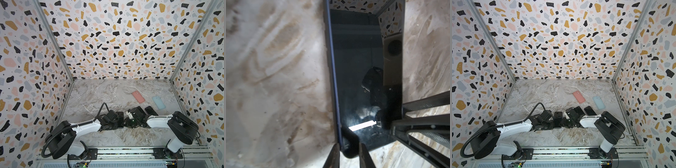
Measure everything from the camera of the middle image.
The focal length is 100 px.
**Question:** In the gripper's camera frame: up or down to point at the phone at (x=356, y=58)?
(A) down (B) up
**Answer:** B

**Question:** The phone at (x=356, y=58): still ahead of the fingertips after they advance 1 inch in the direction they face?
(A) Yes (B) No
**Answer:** A

